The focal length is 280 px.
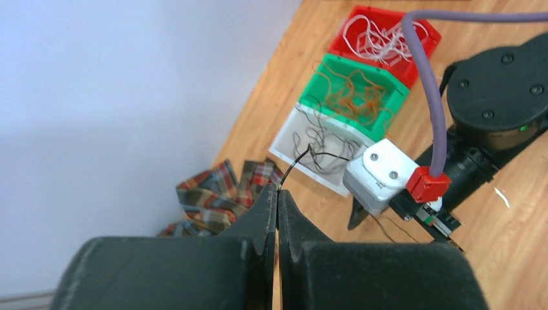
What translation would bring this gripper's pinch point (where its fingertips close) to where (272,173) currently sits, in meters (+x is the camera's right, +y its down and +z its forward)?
(-0.014, 0.018, 0.507)

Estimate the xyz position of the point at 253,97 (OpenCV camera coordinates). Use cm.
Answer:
(-6.8, -16.3, 75.7)

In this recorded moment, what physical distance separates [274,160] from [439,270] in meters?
0.64

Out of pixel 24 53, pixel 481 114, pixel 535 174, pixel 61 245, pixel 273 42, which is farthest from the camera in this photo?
pixel 273 42

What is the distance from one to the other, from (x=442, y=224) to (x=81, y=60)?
0.55m

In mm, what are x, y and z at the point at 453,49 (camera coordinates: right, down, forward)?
(346, -214, 544)

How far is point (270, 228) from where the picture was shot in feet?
0.29

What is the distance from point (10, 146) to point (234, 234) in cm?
52.5

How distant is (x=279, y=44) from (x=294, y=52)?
0.06 meters

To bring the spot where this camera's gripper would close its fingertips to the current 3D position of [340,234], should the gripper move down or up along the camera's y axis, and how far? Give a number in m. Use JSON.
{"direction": "down", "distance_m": 0.133}

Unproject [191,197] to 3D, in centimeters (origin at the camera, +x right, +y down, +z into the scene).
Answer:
(-22.2, 10.2, 71.0)

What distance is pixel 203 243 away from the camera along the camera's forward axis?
34 mm

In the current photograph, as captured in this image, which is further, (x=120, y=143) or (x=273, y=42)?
(x=273, y=42)

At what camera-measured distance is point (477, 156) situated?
235mm

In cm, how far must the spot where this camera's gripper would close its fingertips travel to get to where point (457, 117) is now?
13.7

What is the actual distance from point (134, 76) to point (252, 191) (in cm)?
34.3

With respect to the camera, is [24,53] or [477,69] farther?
[24,53]

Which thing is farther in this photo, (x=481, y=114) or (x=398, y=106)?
(x=398, y=106)

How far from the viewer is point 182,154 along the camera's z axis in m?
0.67

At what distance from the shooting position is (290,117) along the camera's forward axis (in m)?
0.59

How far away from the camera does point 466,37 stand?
1.763 ft

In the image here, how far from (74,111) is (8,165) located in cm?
12.4

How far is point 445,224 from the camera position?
0.750 feet

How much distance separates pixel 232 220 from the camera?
63.3 cm

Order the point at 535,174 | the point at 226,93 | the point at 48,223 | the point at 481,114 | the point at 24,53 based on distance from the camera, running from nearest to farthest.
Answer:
the point at 481,114 < the point at 24,53 < the point at 535,174 < the point at 48,223 < the point at 226,93

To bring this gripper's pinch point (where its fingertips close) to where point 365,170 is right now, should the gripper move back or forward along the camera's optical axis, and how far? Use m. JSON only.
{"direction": "forward", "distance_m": 0.062}

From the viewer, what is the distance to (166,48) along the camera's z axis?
54.1 centimetres
